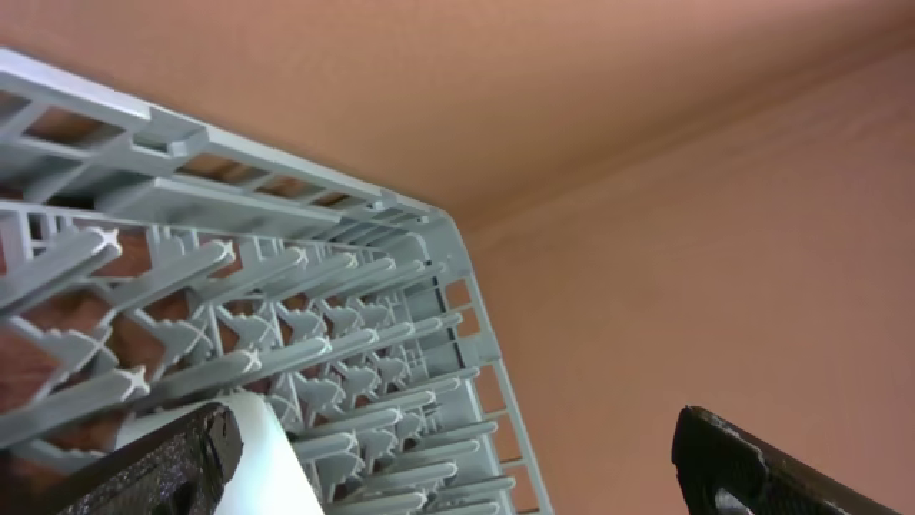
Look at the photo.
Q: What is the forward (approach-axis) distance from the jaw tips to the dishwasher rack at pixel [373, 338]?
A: 0.179 metres
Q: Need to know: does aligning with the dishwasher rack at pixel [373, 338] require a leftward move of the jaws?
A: yes
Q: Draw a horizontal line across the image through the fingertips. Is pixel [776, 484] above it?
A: no
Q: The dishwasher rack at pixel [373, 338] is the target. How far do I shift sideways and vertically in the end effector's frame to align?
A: left: 0.052 metres and down: 0.101 metres
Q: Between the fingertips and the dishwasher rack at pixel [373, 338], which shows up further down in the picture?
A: the fingertips
